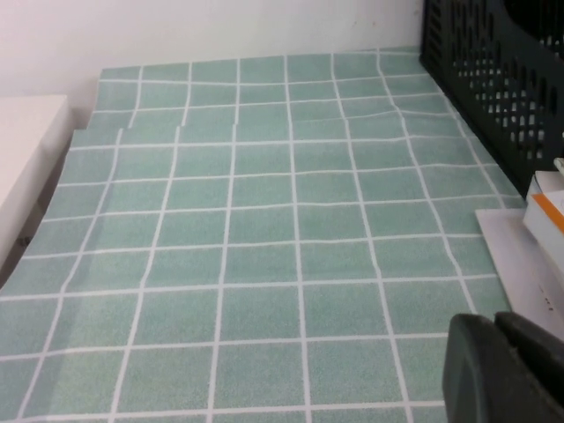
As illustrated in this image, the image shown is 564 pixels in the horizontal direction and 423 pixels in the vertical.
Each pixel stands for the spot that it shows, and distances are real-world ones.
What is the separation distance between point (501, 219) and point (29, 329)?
12.03 inches

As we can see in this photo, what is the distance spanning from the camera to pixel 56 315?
0.32 metres

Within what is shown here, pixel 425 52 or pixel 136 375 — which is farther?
pixel 425 52

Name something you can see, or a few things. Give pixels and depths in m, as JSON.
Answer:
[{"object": "green gridded table", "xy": [265, 221], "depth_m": 0.377}]

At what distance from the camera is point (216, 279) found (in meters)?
0.34

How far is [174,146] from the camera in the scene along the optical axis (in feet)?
1.48

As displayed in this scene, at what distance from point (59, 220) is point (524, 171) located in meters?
0.33

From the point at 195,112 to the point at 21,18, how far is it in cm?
19.6

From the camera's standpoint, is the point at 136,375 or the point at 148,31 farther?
the point at 148,31

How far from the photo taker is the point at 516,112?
0.38 m

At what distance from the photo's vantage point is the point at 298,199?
39.4 cm

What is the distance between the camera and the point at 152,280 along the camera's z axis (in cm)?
34.0

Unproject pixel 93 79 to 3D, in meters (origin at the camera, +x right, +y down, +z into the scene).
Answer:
(-0.200, -0.146, 0.568)

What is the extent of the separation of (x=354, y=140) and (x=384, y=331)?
0.20 metres

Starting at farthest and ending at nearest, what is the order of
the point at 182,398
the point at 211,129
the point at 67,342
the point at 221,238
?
1. the point at 211,129
2. the point at 221,238
3. the point at 67,342
4. the point at 182,398

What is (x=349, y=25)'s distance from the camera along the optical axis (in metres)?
0.56

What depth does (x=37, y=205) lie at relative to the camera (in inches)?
18.17

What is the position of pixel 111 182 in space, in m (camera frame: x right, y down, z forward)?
(-0.134, -0.027, 0.418)
